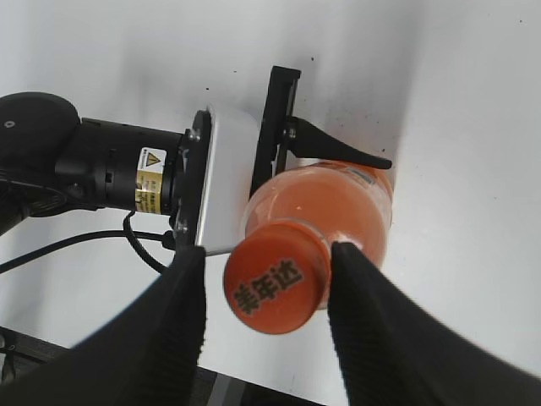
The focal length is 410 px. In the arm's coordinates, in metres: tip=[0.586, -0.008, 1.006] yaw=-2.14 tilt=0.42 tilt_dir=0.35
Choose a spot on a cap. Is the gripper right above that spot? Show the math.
Cap: pixel (266, 292)
Going straight down, the gripper lands at: (268, 275)
Gap right in the picture ≈ 0.003 m
Gap up in the picture ≈ -0.001 m
Picture right, in the arm's axes = (cos(yaw), sin(yaw)) = (cos(-2.14), sin(-2.14)) = (-0.539, -0.842)
Picture up, in the arm's axes = (-sin(yaw), cos(yaw)) = (0.842, -0.539)
Move = gap right × picture right + gap up × picture up = 0.003 × (-0.539, -0.842) + (-0.001) × (0.842, -0.539) = (-0.002, -0.002) m
Goal = tip + move = (0.586, -0.008) + (-0.002, -0.002) = (0.584, -0.010) m
Length of the move = √((-0.002)² + (-0.002)²) = 0.003 m
Lined up (within 0.02 m)? 0.003 < 0.02, so yes
